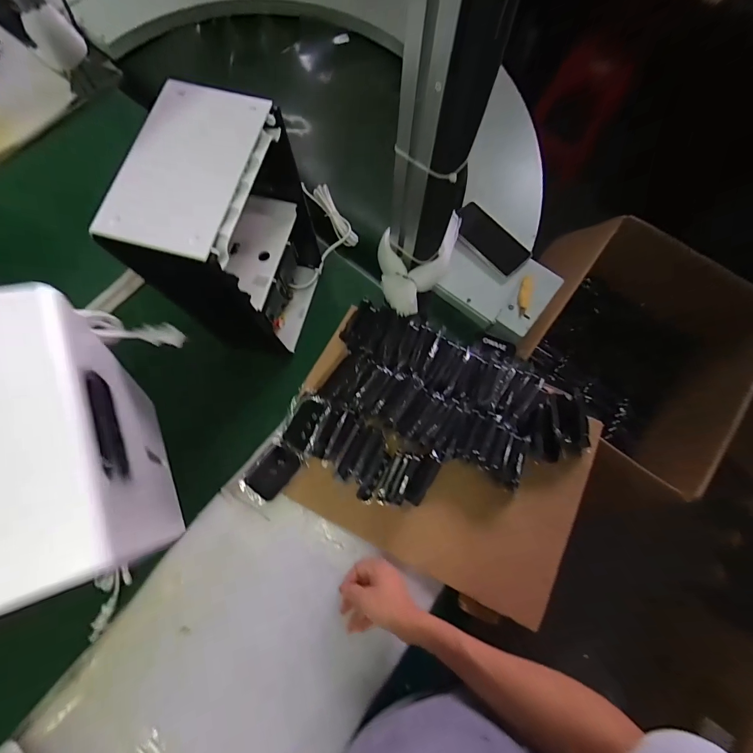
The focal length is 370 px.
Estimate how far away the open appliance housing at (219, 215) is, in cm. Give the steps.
Edge pixels: (111, 184), (314, 293)
Physical span across the line of sight ≈ 34.5 cm
Apparent span = sqrt((314 - 111)^2 + (293 - 184)^2) = 230 px
Distance = focal length * physical span / apparent span = 370 * 34.5 / 230 = 55.5 cm
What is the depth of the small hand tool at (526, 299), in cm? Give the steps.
Edge pixels: (528, 276), (520, 315)
Physical span across the line of sight ≈ 7.8 cm
Apparent span = sqrt((528 - 520)^2 + (315 - 276)^2) = 40 px
Distance = focal length * physical span / apparent span = 370 * 7.8 / 40 = 72.2 cm
